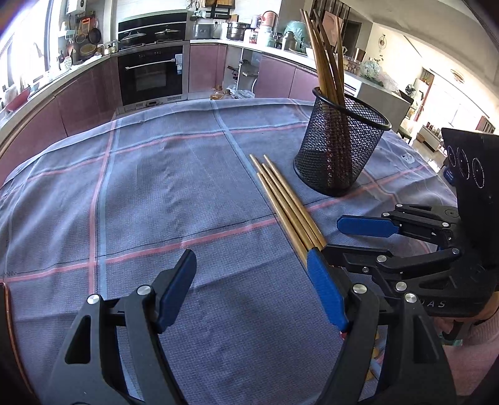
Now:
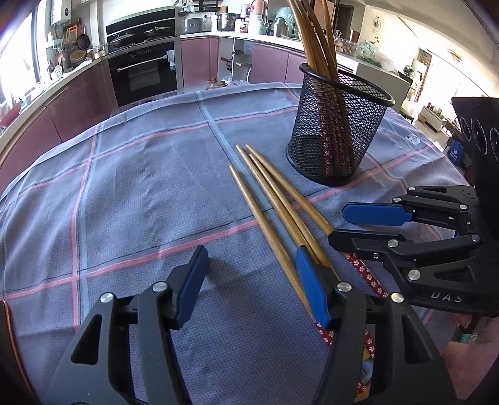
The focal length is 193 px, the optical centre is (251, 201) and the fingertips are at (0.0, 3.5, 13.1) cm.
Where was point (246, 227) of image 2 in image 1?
[259, 226]
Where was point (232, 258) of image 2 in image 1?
[248, 251]
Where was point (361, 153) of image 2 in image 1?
[359, 169]
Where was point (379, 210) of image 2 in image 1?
[370, 223]
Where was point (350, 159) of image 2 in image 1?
[349, 174]
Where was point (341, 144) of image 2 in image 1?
[342, 160]
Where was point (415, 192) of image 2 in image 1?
[402, 208]
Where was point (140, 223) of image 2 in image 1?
[163, 216]
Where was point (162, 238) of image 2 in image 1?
[185, 230]
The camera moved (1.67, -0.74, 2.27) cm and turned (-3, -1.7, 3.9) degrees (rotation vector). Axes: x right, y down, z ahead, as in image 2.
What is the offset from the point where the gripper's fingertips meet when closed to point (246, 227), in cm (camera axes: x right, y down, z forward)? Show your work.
Same point in image 1: (259, 226)
Lens distortion: small
Corrected for the turn = (259, 226) rotated by (3, 1.7, -3.9) degrees = (266, 215)
Shift in x = 266 - 246 = 20 px
Pixels from centre = 266 - 251 = 15 px
Depth = (focal length * move right - pixels from centre * move ahead) / shift = (193 * 1.67 - 15 * 2.27) / 20 = (322.31 - 34.05) / 20 = 288.26 / 20 = 14.4 cm
Right of the camera = (x - centre x) * depth / focal length = (246 - 251) * 14.4 / 193 = -0.4 cm
Down from the camera = (y - centre y) * depth / focal length = (227 - 201) * 14.4 / 193 = 1.9 cm
Offset = (right, down, depth) - fingertips = (-0.4, 1.9, 14.4) - (0.0, 3.5, 13.1) = (-0.4, -1.6, 1.3) cm
Is that point where the fingertips would close? no
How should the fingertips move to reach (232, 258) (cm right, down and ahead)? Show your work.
Same point in image 1: (248, 251)
Lens distortion: small
Corrected for the turn = (248, 251) rotated by (3, 1.7, -3.9) degrees = (257, 240)
Shift in x = 257 - 232 = 25 px
Pixels from centre = 257 - 251 = 6 px
Depth = (focal length * move right - pixels from centre * move ahead) / shift = (193 * 1.67 - 6 * 2.27) / 25 = (322.31 - 13.62) / 25 = 308.69 / 25 = 12.3 cm
Right of the camera ≈ -1.2 cm
Down from the camera ≈ 3.8 cm
Offset = (right, down, depth) - fingertips = (-1.2, 3.8, 12.3) - (0.0, 3.5, 13.1) = (-1.2, 0.3, -0.8) cm
Is that point where the fingertips would close? yes
